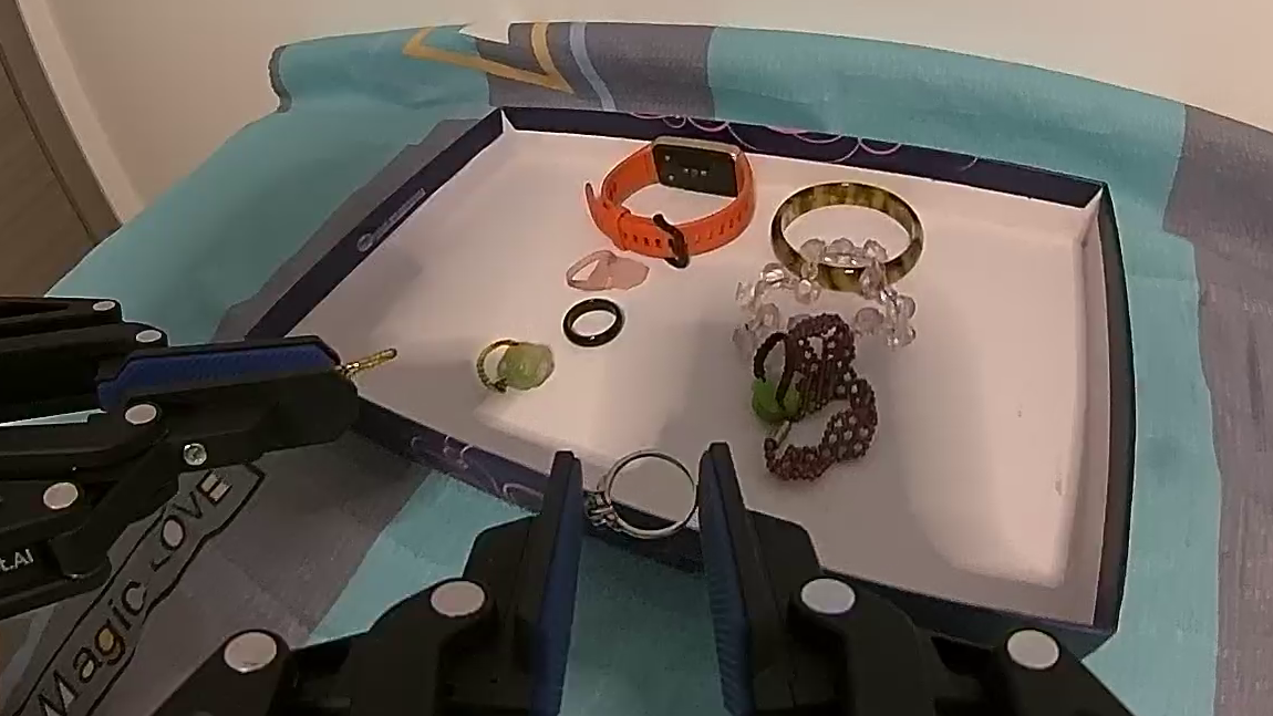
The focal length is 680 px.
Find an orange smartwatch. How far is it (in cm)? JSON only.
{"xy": [690, 165], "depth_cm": 30.0}
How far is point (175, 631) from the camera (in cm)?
17.5
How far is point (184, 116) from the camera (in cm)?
78.0
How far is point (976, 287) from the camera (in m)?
0.235
